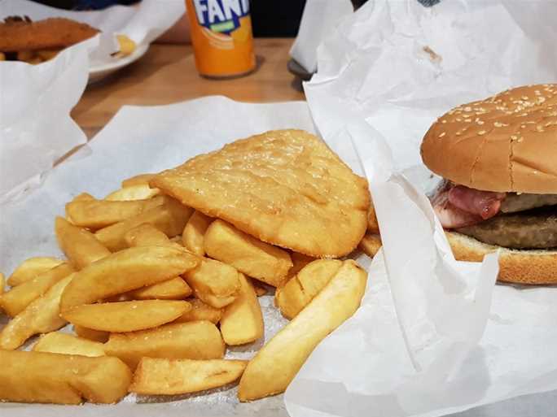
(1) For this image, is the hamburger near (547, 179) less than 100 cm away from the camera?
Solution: Yes
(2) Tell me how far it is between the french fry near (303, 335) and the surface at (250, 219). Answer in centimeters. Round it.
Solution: 6 cm
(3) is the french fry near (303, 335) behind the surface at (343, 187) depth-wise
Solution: No
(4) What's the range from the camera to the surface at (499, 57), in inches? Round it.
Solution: 23 in
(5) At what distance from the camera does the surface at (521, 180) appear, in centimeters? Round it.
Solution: 44 cm
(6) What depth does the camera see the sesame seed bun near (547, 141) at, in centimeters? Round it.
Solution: 44 cm
